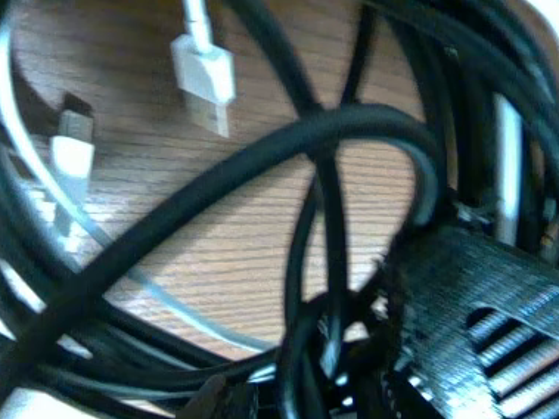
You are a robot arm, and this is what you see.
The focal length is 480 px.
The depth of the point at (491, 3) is 0.074 metres.
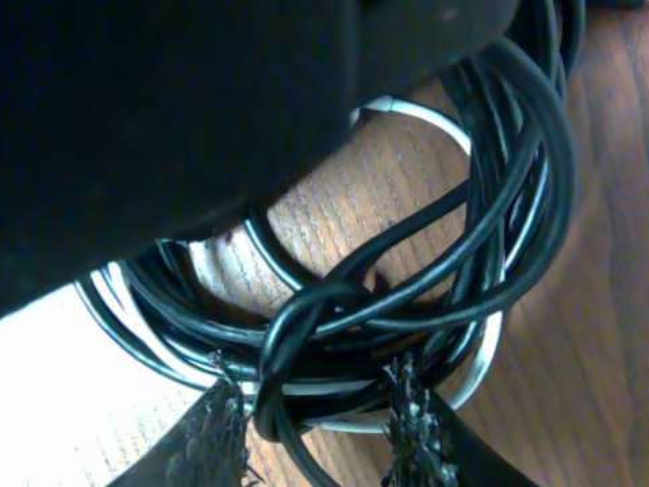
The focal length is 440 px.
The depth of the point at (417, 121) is 0.117 metres.
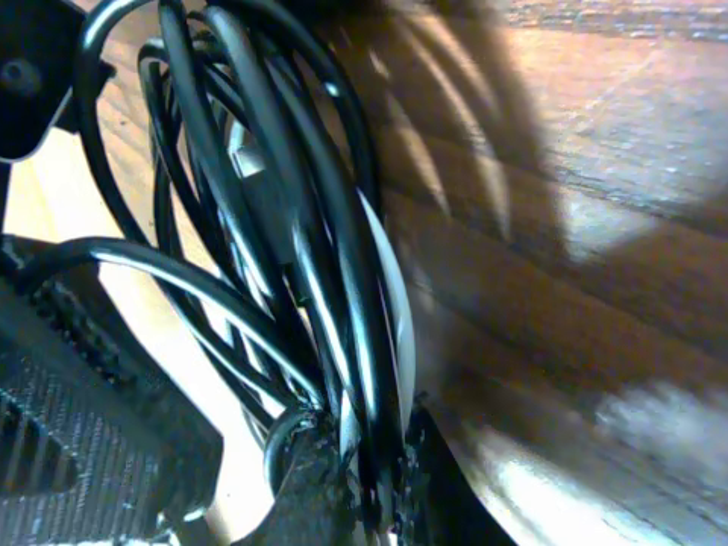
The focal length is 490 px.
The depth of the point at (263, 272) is 0.082 metres.
